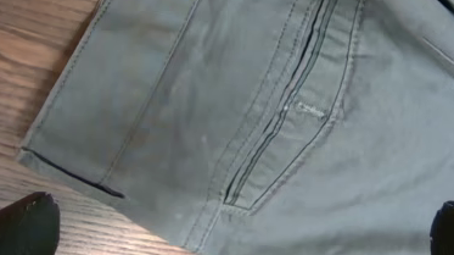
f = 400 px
**Question:** Give the horizontal offset in the image from the fingertips to the grey cloth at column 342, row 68. Report lengths in metres.
**Answer:** 0.058 metres to the right.

**Question:** Tell me how far into the scene the grey cloth sits, measured from the camera. Report lengths in metres.
**Answer:** ~0.240 metres.

